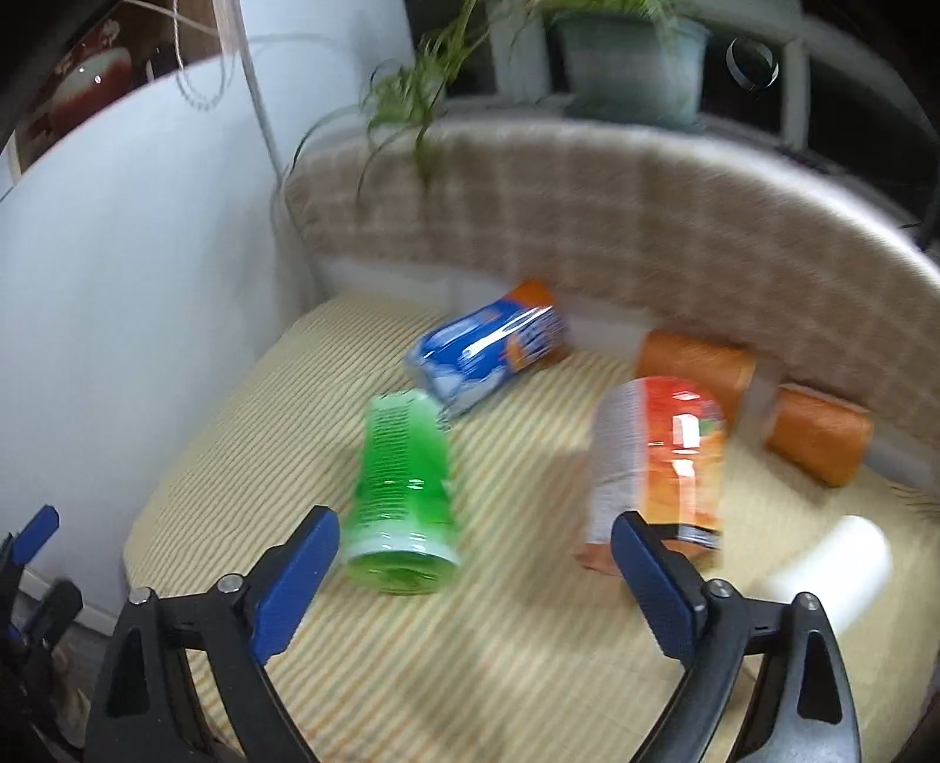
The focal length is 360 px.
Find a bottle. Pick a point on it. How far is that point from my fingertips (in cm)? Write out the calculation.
Where the fingertips would meet: at (476, 506), depth ≈ 12.9 cm
Bottle: at (399, 533), depth ≈ 16.3 cm
Ahead = object depth - fingertip depth = 16.3 - 12.9 = 3.4 cm
Right of the fingertips ≈ -3.6 cm
Down from the fingertips ≈ 2.4 cm
Straight-line distance = √(ahead² + right² + down²) = √(3.4² + (-3.6)² + 2.4²) = 5.5 cm
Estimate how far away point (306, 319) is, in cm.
42.5
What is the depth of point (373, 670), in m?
0.169
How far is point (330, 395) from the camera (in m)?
0.323
